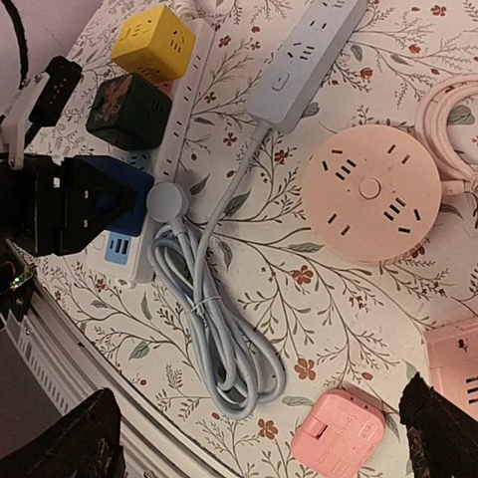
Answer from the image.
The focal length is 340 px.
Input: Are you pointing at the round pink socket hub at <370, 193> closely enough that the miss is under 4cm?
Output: no
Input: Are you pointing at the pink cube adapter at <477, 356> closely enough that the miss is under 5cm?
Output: no
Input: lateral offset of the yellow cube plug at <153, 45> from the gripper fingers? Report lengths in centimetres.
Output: 9.8 to the left
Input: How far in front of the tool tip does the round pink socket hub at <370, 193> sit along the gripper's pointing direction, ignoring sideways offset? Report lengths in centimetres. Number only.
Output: 15.1
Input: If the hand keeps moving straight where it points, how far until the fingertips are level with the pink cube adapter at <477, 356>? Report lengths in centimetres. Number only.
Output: 4.6
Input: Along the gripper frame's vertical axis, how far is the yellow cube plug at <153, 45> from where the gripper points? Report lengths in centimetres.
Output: 13.4 up
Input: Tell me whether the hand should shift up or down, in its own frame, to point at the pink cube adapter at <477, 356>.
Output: down
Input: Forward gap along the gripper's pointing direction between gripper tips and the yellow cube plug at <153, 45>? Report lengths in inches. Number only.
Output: 10.5
